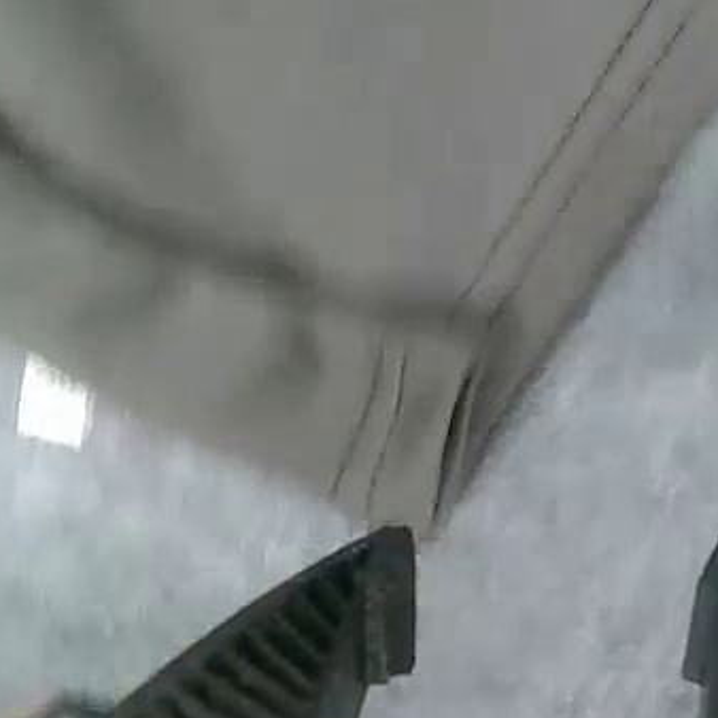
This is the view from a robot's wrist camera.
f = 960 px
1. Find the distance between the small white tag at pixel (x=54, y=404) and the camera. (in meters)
Approximately 0.196 meters.
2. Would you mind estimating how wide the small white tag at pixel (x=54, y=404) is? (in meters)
That'd be about 0.015 meters.
